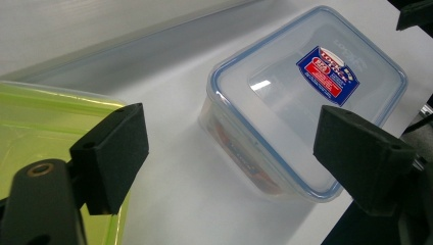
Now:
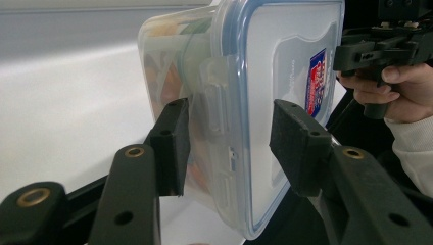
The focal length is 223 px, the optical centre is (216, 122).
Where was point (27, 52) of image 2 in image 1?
[147, 71]
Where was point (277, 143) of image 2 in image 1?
moved
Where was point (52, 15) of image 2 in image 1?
[158, 35]
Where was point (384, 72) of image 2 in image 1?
out of view
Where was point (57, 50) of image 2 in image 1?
[166, 65]
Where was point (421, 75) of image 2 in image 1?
out of view
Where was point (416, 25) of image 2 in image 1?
out of view
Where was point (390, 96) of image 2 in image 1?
out of view
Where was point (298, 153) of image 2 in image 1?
on the gripper
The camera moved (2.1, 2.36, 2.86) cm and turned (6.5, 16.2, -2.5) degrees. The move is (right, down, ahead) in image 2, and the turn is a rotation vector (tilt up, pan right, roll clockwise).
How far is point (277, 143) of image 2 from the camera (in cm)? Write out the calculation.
In image 1: it moved, so can't triangulate
Depth ~ 10.9 cm
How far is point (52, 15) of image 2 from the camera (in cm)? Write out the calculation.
In image 1: (158, 35)
Lens distortion: small
With the camera's turn undone = (158, 35) rotated by (-6.5, -16.2, 2.5) degrees = (91, 51)
Disparity in x = 91 - 52 = 39 px
Pixels from centre = 91 - 216 = -125 px
Depth = (focal length * move right - pixels from centre * move ahead) / disparity = (223 * 2.1 - (-125) * 2.86) / 39 = (468.3 - (-357.5)) / 39 = 825.8 / 39 = 21.2 cm
